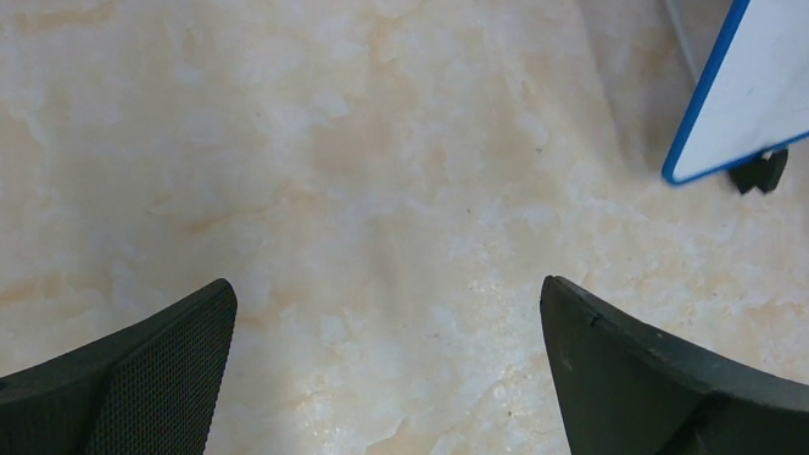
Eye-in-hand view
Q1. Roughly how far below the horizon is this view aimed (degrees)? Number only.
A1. 74

